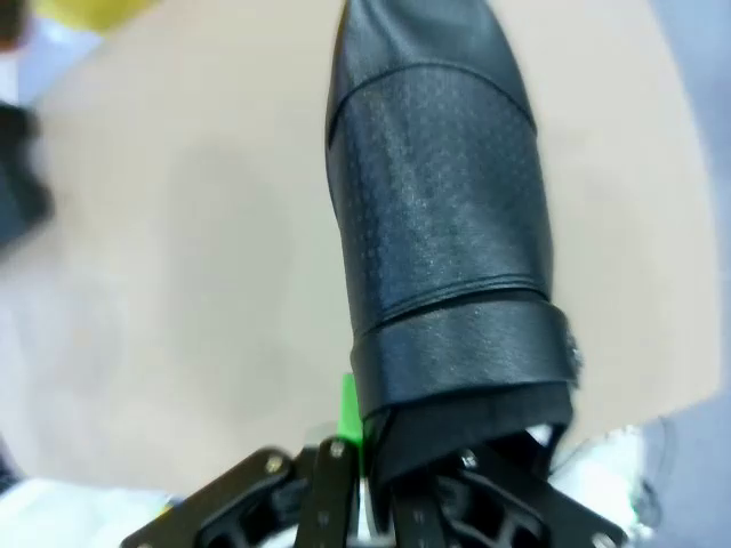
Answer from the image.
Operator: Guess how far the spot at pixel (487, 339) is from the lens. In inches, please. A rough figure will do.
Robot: Roughly 4 inches from the viewpoint.
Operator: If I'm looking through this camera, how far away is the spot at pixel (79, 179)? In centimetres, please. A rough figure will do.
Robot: 41 centimetres.
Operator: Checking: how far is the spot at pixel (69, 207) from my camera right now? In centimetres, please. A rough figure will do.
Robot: Maybe 42 centimetres.
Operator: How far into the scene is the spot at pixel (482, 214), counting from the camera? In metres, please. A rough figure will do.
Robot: Maybe 0.11 metres.
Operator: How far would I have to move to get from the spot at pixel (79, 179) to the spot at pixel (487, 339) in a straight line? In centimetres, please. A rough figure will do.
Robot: Best guess: 51 centimetres.
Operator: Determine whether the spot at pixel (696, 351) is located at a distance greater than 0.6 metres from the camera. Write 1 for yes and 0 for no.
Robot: 0
